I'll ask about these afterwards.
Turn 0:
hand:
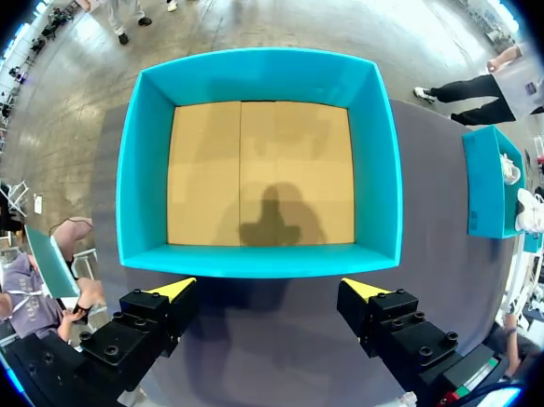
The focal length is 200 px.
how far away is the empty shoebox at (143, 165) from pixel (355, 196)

36.9 cm

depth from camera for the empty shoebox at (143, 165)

25.9 cm

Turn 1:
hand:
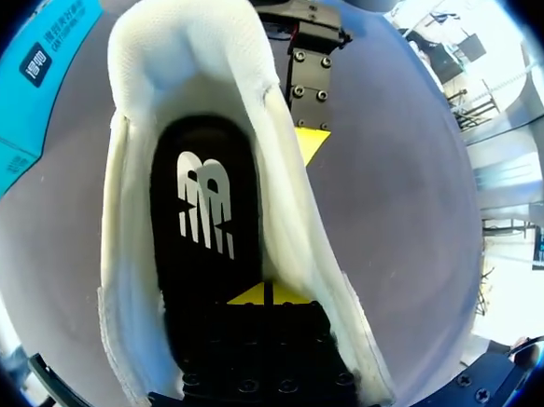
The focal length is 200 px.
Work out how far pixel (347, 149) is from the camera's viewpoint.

16.1 cm

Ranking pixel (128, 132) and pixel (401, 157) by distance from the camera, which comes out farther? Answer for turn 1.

pixel (401, 157)

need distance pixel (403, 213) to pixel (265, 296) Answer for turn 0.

33.0 cm

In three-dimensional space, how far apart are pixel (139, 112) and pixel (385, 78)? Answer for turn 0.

164.4 cm

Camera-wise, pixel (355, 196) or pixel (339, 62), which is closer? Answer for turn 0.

pixel (339, 62)

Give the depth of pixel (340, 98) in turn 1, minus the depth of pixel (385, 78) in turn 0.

-96.1 cm

